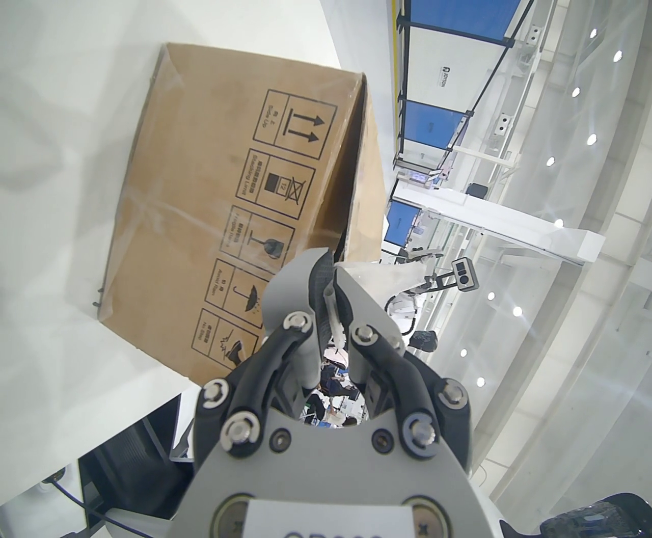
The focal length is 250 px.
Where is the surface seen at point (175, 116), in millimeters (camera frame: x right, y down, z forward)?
(-112, -109, 167)

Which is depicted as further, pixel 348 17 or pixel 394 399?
pixel 348 17

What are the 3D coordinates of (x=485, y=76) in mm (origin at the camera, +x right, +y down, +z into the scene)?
(1707, -2156, 2553)

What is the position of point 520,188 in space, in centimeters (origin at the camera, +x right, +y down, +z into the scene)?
(430.2, -183.9, 536.3)

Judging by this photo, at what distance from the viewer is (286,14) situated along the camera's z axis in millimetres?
262

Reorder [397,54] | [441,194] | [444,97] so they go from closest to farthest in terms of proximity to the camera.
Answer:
[397,54] < [444,97] < [441,194]

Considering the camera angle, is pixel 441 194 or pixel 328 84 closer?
pixel 328 84

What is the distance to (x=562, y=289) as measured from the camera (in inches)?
204.89

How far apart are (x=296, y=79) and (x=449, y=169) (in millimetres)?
6304

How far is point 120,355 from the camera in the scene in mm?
240

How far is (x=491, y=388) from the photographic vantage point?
18.630ft

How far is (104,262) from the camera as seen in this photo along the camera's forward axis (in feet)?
0.635

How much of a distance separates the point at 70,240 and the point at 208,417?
0.195m

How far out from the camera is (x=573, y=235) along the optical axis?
16.889 feet

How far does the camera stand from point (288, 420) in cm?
6.3

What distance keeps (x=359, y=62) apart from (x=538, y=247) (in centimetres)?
598.3

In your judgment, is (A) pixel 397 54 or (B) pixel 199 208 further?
(A) pixel 397 54

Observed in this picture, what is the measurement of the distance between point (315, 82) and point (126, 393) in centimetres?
36.1

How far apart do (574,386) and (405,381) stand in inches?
271.69

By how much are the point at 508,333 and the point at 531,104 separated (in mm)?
5263

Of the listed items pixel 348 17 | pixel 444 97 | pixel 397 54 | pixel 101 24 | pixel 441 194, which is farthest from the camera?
pixel 441 194

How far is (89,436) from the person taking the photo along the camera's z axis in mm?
234

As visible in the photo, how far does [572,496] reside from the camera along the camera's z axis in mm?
3457
